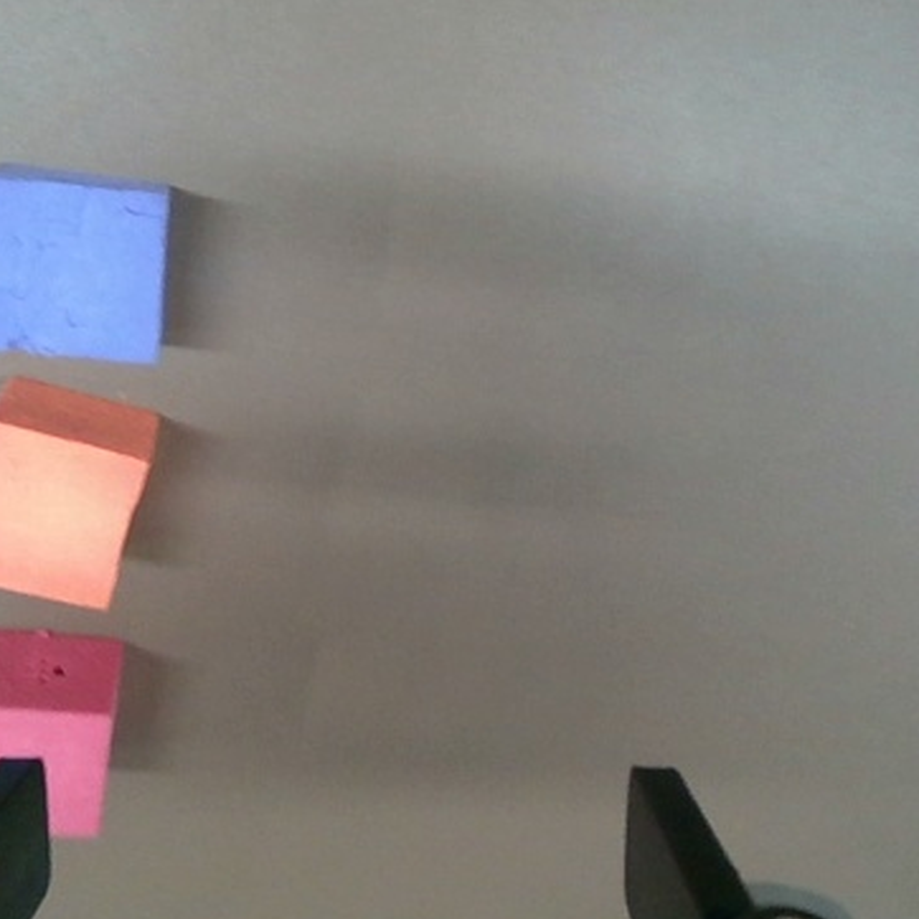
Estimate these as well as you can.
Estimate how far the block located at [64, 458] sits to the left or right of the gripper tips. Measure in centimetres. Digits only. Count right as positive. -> -11.2
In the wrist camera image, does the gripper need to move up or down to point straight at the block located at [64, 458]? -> up
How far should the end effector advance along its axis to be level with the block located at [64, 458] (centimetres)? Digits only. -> 19.5
